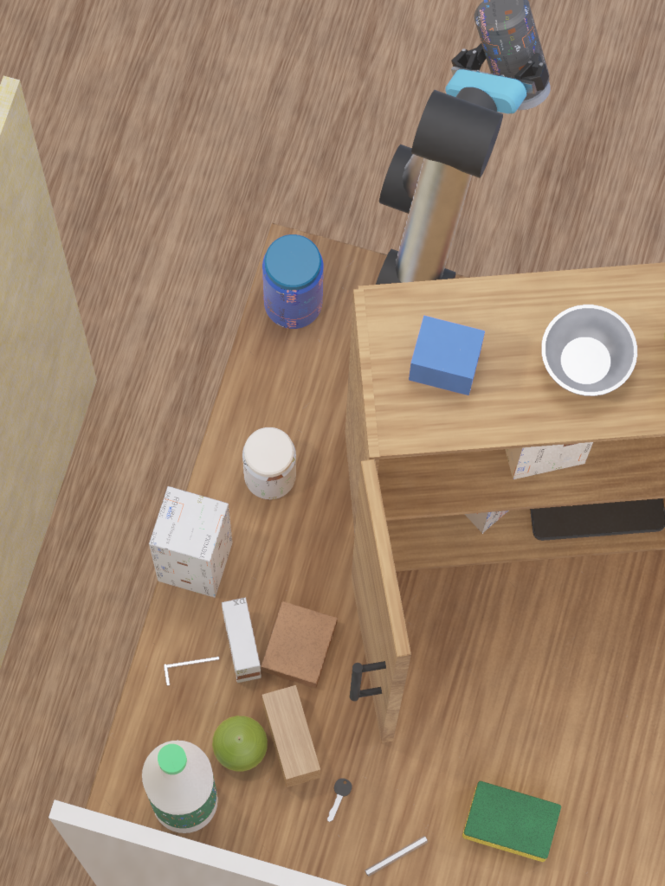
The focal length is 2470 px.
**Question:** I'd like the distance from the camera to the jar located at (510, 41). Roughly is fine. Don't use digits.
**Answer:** ten feet

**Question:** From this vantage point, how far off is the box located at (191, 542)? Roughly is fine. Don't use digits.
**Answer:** nine feet

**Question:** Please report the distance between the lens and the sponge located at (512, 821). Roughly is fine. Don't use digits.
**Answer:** nine feet

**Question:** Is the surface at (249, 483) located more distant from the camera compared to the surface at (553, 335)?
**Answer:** yes

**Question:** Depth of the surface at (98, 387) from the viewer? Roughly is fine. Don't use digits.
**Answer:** thirteen feet

